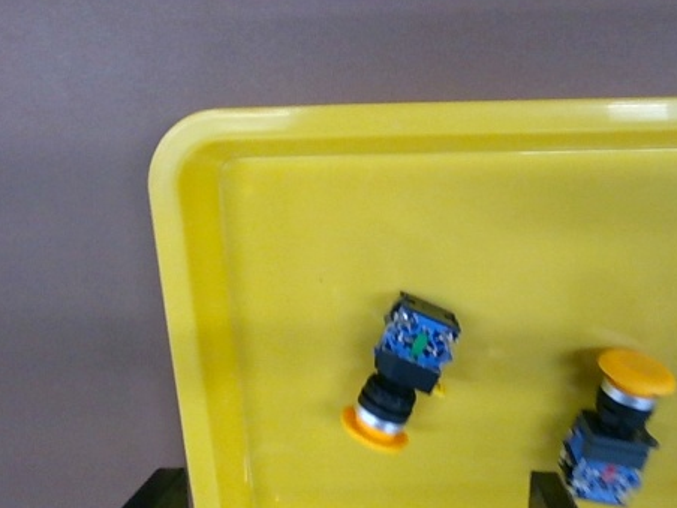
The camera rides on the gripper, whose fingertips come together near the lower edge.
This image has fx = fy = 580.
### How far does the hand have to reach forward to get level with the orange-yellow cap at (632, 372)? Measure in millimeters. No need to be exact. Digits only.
133

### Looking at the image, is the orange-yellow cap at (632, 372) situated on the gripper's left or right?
right

